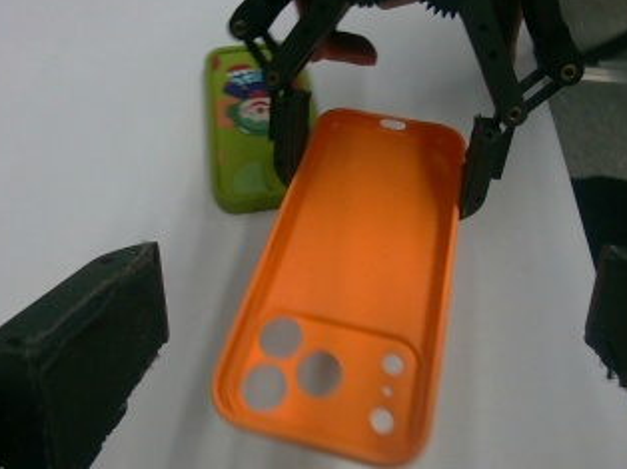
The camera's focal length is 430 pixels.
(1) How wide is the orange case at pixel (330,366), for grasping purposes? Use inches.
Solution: 2.8
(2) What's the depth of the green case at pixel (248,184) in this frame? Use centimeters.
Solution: 27.1
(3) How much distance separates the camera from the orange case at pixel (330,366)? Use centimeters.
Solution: 15.3
